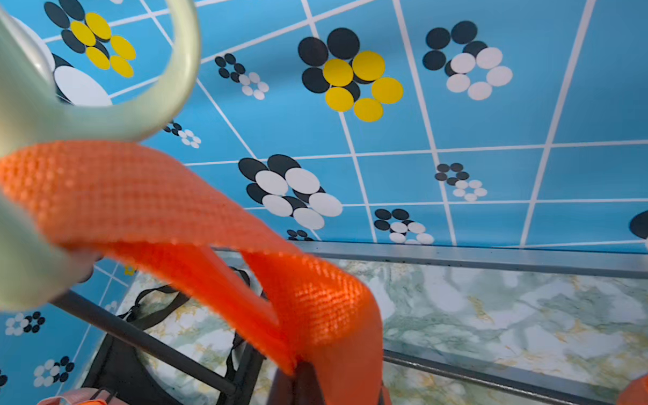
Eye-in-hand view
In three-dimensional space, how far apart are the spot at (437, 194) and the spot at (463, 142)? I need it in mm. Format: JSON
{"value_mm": 90}
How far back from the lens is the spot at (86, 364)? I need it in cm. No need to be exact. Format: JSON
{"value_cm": 69}
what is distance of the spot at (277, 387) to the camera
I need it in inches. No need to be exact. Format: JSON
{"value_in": 3}
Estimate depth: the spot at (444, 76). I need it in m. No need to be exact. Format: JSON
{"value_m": 0.36}
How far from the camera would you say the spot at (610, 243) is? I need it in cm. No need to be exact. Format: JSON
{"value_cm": 48}
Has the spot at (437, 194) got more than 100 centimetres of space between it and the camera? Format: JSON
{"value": false}
